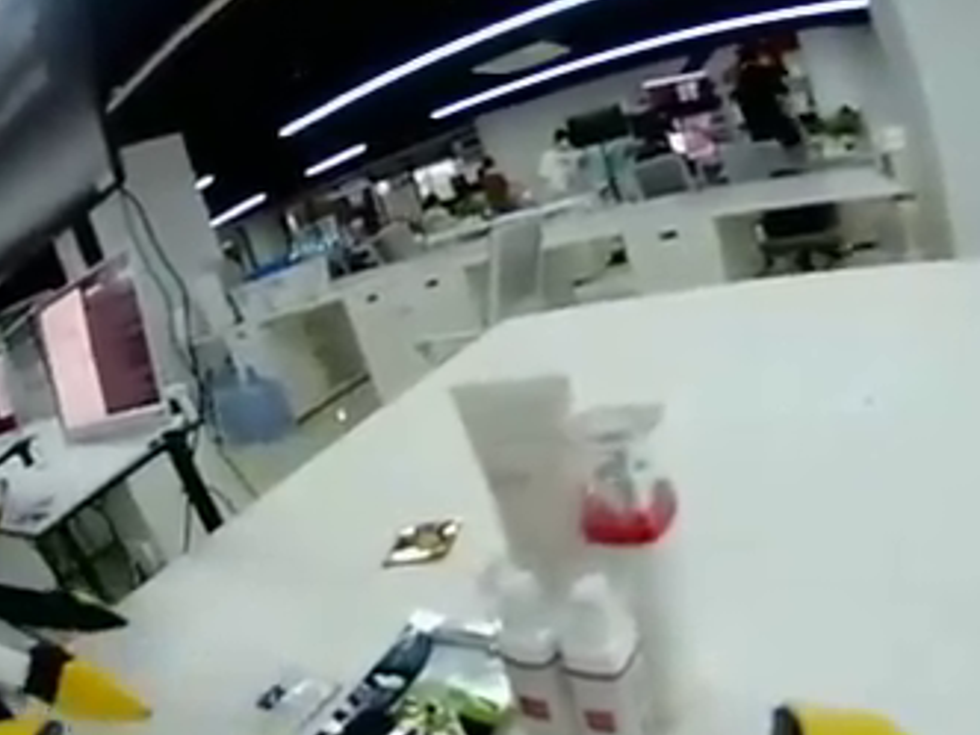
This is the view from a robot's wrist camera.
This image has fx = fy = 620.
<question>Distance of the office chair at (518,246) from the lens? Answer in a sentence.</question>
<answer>The office chair at (518,246) sits about 208.4 centimeters away.</answer>
